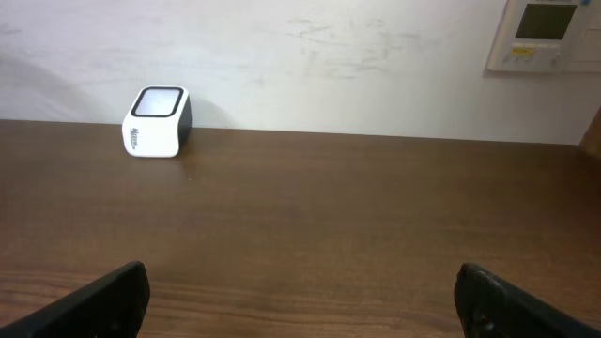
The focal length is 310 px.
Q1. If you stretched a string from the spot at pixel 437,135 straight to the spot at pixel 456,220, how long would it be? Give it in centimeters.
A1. 28 cm

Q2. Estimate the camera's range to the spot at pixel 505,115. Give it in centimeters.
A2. 61 cm

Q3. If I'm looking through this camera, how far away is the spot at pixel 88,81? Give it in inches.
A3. 23 in

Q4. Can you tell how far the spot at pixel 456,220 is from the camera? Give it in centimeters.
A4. 40 cm

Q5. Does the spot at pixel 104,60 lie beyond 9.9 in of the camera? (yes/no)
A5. Yes

